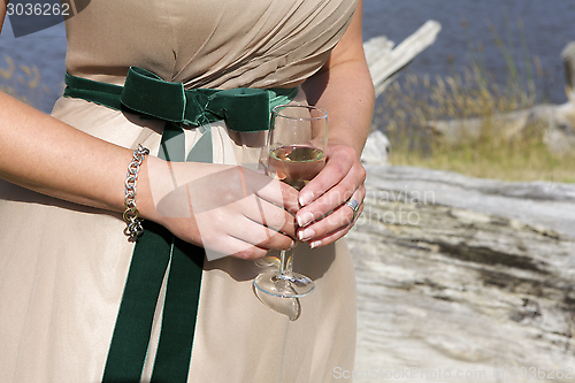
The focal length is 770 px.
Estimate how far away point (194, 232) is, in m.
0.646
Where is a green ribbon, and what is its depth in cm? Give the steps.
Location: (154, 235)
Edges: (152, 380), (182, 85)
Size in pixels = √((182 - 152)² + (380 - 85)²) = 297 px
Physical size ≈ 25.5 cm
Depth = focal length × physical size / size in pixels = 770 × 25.5 / 297 = 66.1 cm
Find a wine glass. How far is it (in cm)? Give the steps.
Location: (296, 171)
Edges: (282, 296), (300, 105)
Size in pixels = √((300 - 282)² + (296 - 105)²) = 192 px
Physical size ≈ 17.1 cm
Depth = focal length × physical size / size in pixels = 770 × 17.1 / 192 = 68.6 cm
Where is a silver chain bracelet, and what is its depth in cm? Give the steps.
Location: (131, 196)
Edges: (130, 240), (138, 144)
Size in pixels = √((138 - 130)² + (240 - 144)²) = 96 px
Physical size ≈ 8.2 cm
Depth = focal length × physical size / size in pixels = 770 × 8.2 / 96 = 65.8 cm
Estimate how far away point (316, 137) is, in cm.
69.2
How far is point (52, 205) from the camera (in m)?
0.660
